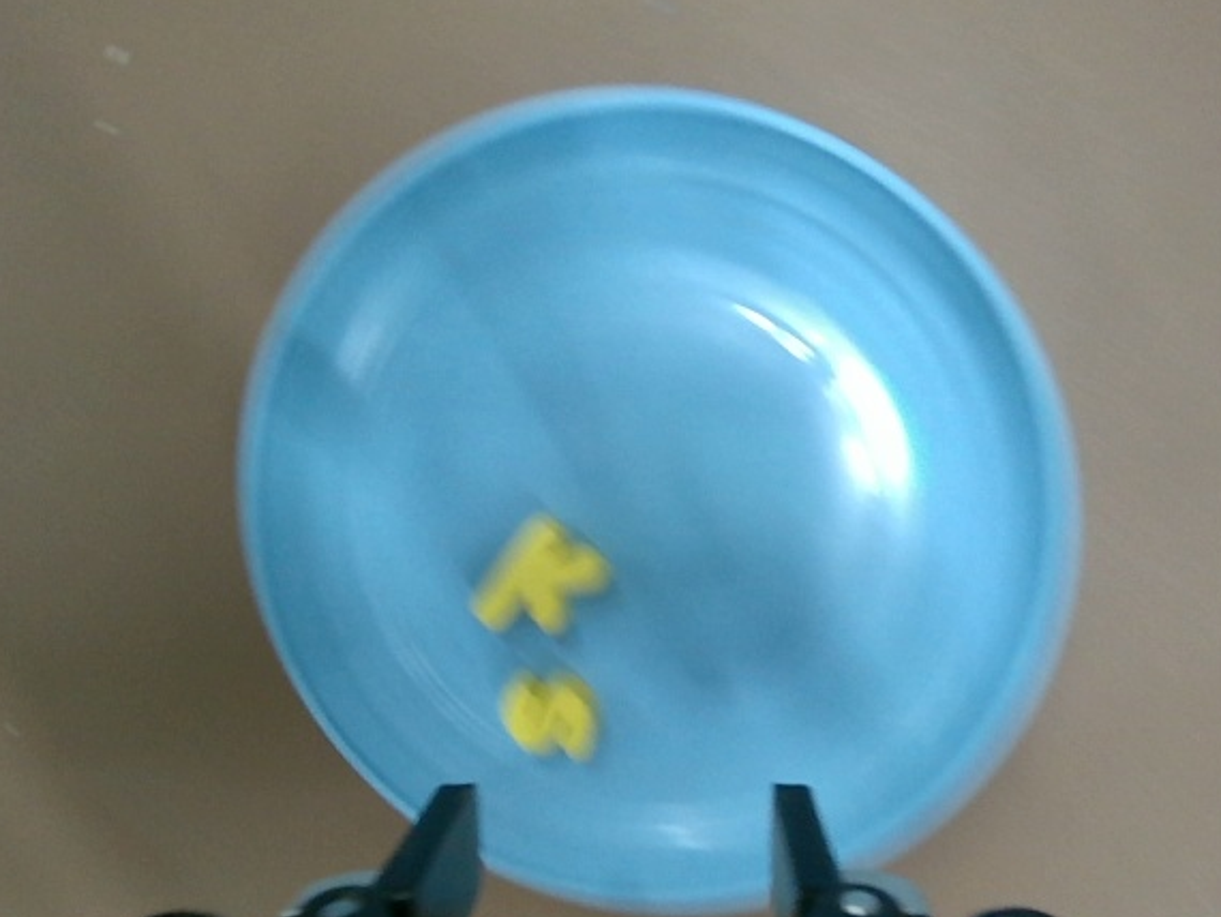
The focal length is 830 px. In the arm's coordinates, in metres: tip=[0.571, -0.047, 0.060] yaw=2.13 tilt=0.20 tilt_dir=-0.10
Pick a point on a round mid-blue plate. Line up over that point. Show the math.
Round mid-blue plate: at (656, 320)
Going straight down, the gripper lands at: (664, 687)
Gap right in the picture ≈ -0.001 m
Gap up in the picture ≈ 0.096 m
Picture right, in the arm's axes = (cos(yaw), sin(yaw)) = (cos(2.13), sin(2.13)) = (-0.531, 0.848)
Picture up, in the arm's axes = (-sin(yaw), cos(yaw)) = (-0.848, -0.531)
Move = gap right × picture right + gap up × picture up = -0.001 × (-0.531, 0.848) + 0.096 × (-0.848, -0.531) = (-0.081, -0.052) m
Goal = tip + move = (0.571, -0.047) + (-0.081, -0.052) = (0.490, -0.099) m
Length of the move = √((-0.081)² + (-0.052)²) = 0.096 m
Lined up already (within 0.02 m)? 0.096 ≥ 0.02, so no
